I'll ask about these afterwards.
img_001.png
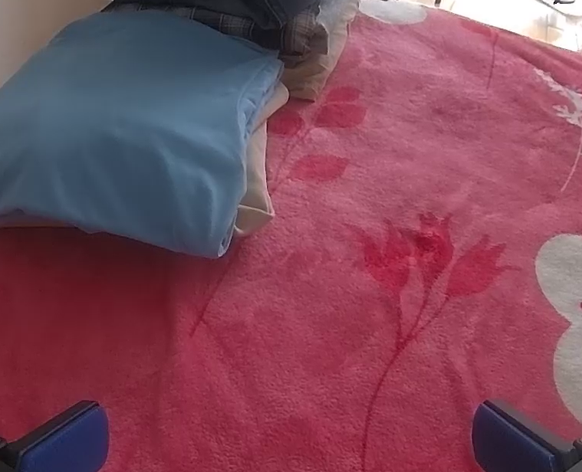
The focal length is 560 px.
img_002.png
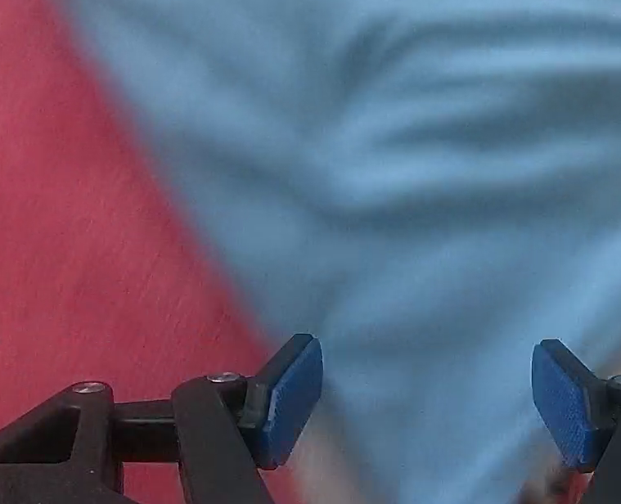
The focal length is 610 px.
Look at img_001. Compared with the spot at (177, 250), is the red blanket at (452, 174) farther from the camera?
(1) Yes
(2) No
1
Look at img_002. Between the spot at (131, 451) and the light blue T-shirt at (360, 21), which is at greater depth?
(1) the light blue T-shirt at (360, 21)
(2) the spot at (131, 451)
1
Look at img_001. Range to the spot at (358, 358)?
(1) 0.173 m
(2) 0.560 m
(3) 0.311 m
3
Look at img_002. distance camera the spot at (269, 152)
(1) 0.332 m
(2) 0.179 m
2
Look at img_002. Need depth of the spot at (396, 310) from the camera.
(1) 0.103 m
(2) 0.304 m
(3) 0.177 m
3
